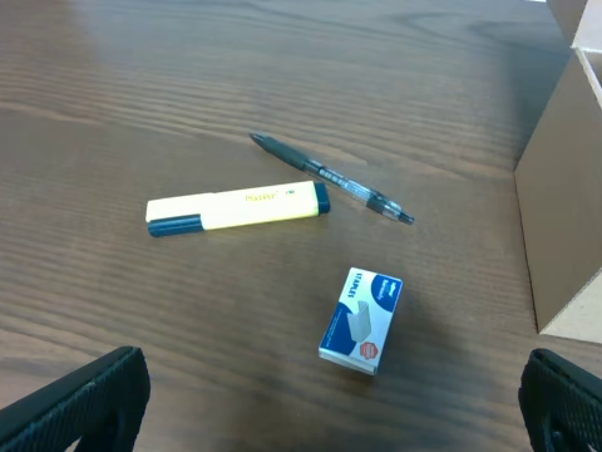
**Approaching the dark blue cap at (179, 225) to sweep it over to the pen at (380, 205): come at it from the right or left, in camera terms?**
left

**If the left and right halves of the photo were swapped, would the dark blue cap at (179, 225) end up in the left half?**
no

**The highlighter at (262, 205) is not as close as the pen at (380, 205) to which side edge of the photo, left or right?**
right

